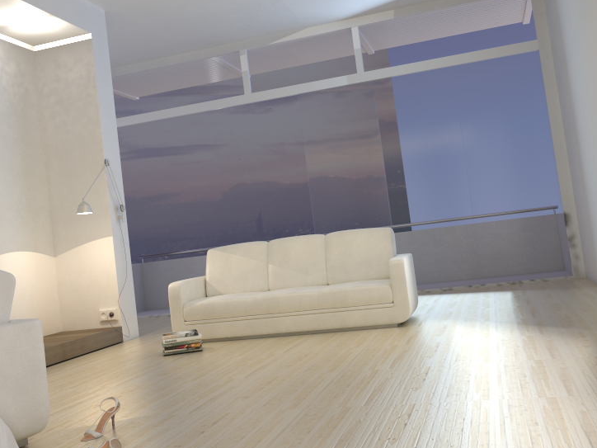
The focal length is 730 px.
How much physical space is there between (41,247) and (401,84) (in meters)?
4.82

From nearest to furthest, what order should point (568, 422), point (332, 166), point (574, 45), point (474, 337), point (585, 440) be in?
point (585, 440), point (568, 422), point (474, 337), point (574, 45), point (332, 166)

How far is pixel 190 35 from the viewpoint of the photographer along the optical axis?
9209mm

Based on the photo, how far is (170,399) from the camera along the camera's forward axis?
4123 millimetres

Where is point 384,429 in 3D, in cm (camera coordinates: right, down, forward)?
(35, 83, 302)

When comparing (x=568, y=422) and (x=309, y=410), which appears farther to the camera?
(x=309, y=410)

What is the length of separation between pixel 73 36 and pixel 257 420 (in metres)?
5.48

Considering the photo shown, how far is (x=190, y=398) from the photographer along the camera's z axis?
4108 millimetres

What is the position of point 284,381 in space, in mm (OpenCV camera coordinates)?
(-87, 915, 4301)

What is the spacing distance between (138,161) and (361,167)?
6.09 meters

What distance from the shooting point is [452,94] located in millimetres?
9145

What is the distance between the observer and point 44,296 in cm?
735

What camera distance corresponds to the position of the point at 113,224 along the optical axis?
748 cm

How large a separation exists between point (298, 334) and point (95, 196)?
8.80 ft

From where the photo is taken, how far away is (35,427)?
3313 millimetres

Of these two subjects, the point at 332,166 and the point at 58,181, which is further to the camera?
the point at 332,166

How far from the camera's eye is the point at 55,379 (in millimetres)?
5386

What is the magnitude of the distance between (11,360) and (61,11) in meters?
4.73

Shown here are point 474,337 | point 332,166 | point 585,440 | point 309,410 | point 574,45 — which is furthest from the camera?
point 332,166

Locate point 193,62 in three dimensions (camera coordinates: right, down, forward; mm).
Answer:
(-1483, -2282, 10173)

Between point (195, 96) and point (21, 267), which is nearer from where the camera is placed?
point (21, 267)

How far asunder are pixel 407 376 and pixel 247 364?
1.41 m

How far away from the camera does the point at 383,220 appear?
30.7 feet
